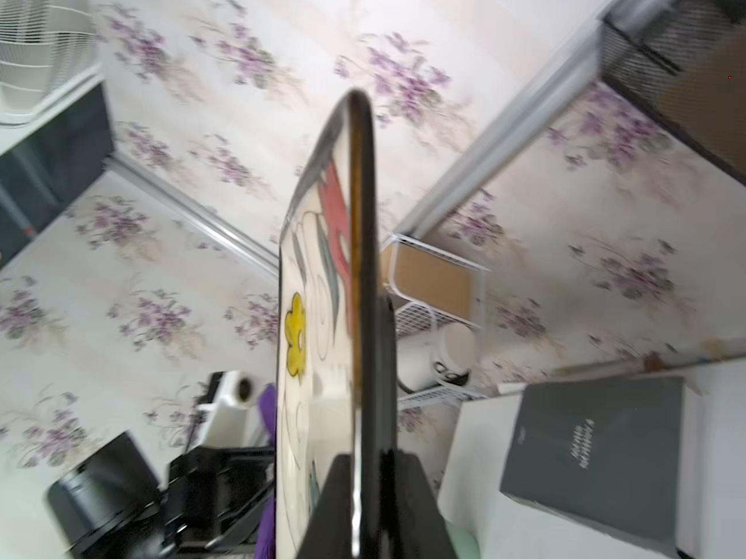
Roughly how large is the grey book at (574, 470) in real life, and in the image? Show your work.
Physical span ≈ 26.6 cm
Endpoints: (503, 470), (697, 470)
Apparent span = 697 - 503 = 194 px
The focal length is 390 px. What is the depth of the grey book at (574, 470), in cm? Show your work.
Depth = focal length * physical span / apparent span = 390 * 26.6 / 194 = 53.5 cm
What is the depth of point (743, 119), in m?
0.255
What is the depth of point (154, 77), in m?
0.619
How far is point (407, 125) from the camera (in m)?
0.499
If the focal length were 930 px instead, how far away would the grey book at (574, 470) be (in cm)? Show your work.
Depth = focal length * physical span / apparent span = 930 * 26.6 / 194 = 127.5 cm
